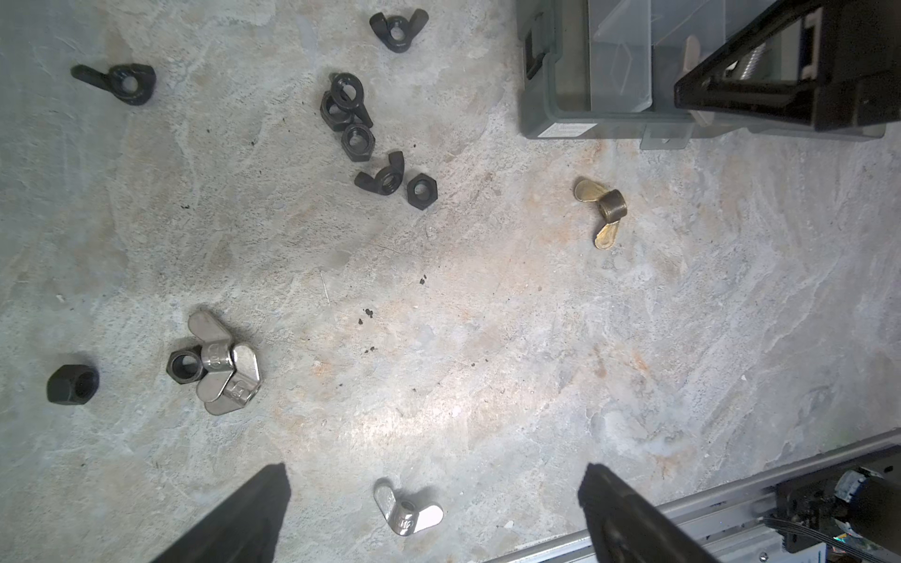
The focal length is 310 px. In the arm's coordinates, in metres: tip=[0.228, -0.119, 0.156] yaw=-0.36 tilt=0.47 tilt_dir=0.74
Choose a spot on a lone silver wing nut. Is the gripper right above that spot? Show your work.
Lone silver wing nut: at (407, 509)
Spot straight below the gripper: (388, 359)
Gap right in the image ≈ 0.013 m
Gap up in the image ≈ -0.115 m
Image right, in the arm's axes = (cos(yaw), sin(yaw)) = (cos(-0.36), sin(-0.36)) = (0.936, -0.352)
Image up, in the arm's axes = (-sin(yaw), cos(yaw)) = (0.352, 0.936)
Move = gap right · image right + gap up · image up = 0.013 · (0.936, -0.352) + (-0.115) · (0.352, 0.936) = (-0.028, -0.112) m
Target = tip + move = (0.228, -0.119) + (-0.028, -0.112) = (0.200, -0.231) m
Distance to move = √((-0.028)² + (-0.112)²) = 0.115 m
Lined up (within 0.02 m)? 0.115 ≥ 0.02, so no
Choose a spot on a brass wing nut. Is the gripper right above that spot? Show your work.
Brass wing nut: at (602, 209)
Spot straight below the gripper: (388, 359)
Gap right in the image ≈ 0.180 m
Gap up in the image ≈ 0.110 m
Image right, in the arm's axes = (cos(yaw), sin(yaw)) = (cos(-0.36), sin(-0.36)) = (0.936, -0.352)
Image up, in the arm's axes = (-sin(yaw), cos(yaw)) = (0.352, 0.936)
Move = gap right · image right + gap up · image up = 0.180 · (0.936, -0.352) + 0.110 · (0.352, 0.936) = (0.207, 0.040) m
Target = tip + move = (0.228, -0.119) + (0.207, 0.040) = (0.435, -0.079) m
Distance to move = √(0.207² + 0.040²) = 0.211 m
Lined up (within 0.02 m)? 0.211 ≥ 0.02, so no
